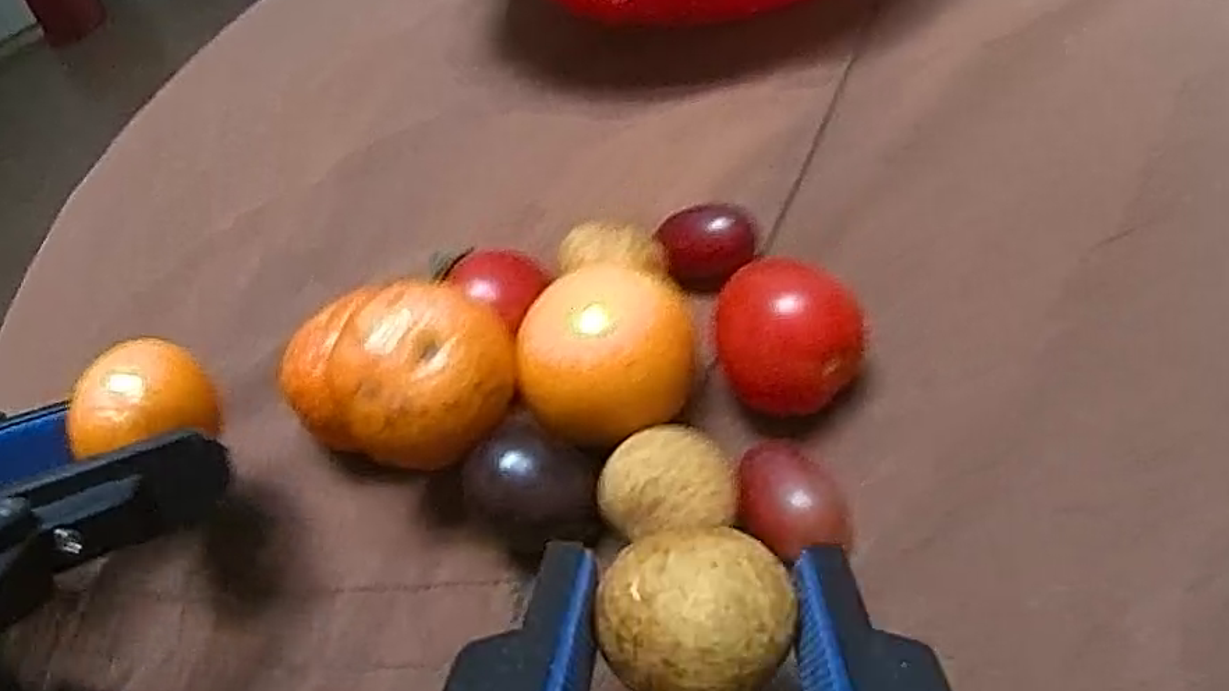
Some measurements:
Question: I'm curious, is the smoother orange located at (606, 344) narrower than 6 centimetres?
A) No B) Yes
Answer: B

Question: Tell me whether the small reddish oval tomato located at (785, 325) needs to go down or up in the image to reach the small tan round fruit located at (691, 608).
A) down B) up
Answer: A

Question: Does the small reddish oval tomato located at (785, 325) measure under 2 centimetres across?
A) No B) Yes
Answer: A

